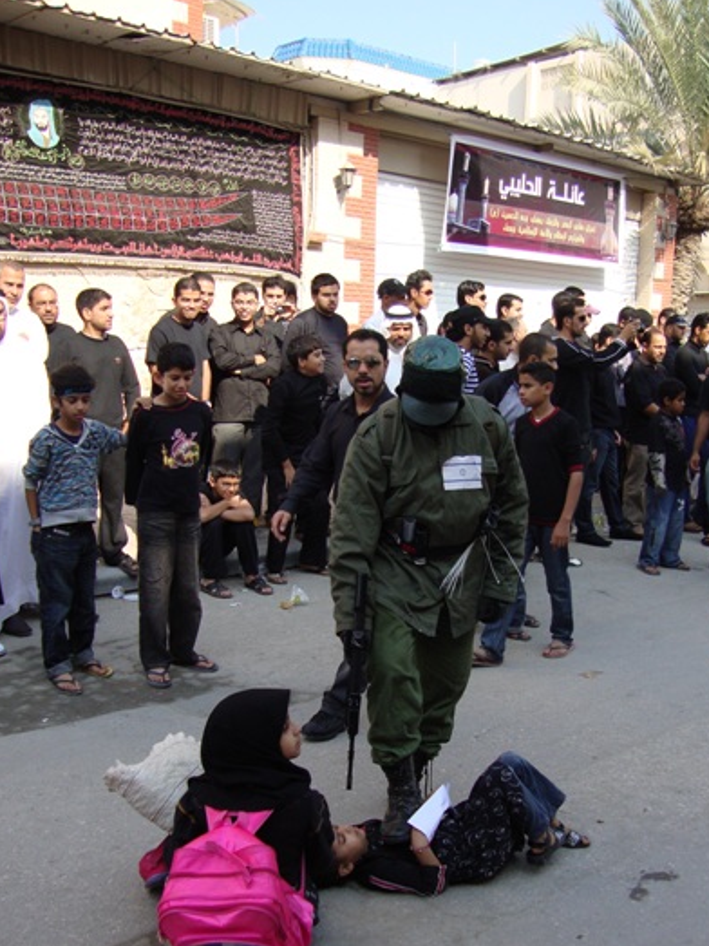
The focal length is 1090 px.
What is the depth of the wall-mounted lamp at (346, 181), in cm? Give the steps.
Opposite edges: (354, 167), (337, 197)
Physical size ~ 36.4 cm
Size in pixels = sqrt((354 - 337)**2 + (197 - 167)**2) = 34 px
Distance from the camera = focal length * physical size / size in pixels = 1090 * 36.4 / 34 = 1166.9 cm
